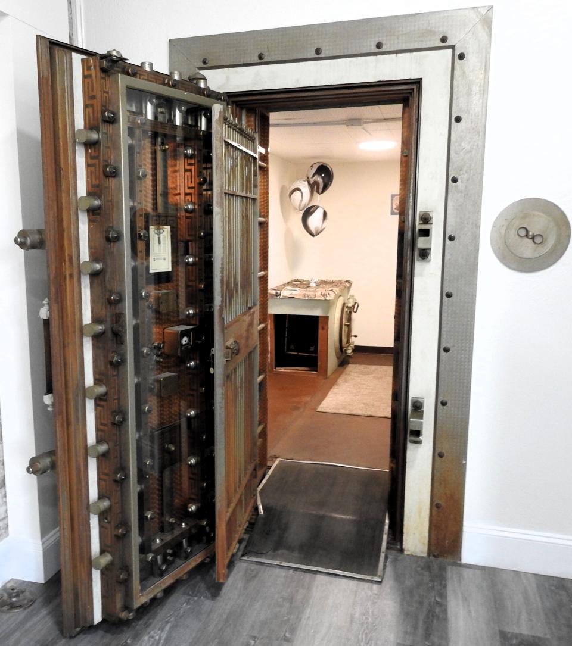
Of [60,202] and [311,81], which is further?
[311,81]

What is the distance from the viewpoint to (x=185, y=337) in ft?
7.02

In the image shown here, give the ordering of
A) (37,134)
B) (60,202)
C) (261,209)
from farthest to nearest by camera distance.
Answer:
(261,209), (37,134), (60,202)

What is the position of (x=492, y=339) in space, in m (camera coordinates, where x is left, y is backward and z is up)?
(-0.86, -2.35, -0.07)

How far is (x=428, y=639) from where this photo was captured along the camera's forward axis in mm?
2029

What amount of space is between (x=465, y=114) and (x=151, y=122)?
121 cm

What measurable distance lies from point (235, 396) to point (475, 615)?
1.26 metres

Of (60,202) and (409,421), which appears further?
(409,421)

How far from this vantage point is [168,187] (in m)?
2.05

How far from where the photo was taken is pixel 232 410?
2344 millimetres

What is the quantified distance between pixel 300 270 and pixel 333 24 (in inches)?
200

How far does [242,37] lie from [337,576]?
91.4 inches

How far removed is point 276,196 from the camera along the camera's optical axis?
21.6 ft

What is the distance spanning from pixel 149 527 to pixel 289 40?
2024 mm

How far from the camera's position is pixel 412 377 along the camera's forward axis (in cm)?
244

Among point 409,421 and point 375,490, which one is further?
point 375,490

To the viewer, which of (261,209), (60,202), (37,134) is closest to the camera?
(60,202)

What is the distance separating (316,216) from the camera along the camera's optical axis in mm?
6523

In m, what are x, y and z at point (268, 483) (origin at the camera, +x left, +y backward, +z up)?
(0.10, -3.20, -0.91)

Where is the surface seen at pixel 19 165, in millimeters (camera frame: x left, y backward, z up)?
(1003, -2121, 592)

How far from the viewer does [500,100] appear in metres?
2.21

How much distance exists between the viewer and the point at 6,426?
225 cm

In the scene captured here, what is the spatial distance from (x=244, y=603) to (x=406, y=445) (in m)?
0.94
